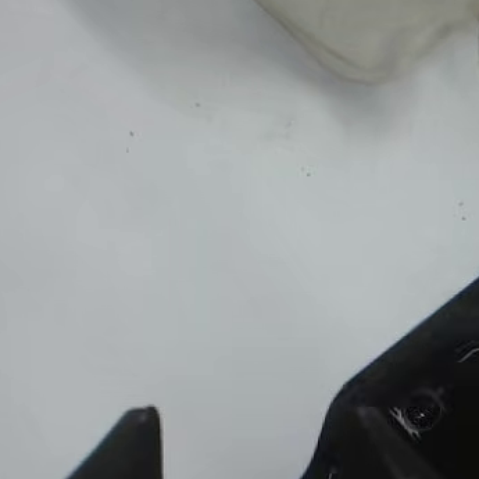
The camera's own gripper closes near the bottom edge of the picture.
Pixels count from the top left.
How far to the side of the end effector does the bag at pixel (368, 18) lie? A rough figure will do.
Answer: right: 3 inches
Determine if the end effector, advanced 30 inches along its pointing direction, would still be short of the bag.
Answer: no
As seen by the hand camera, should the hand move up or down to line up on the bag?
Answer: up
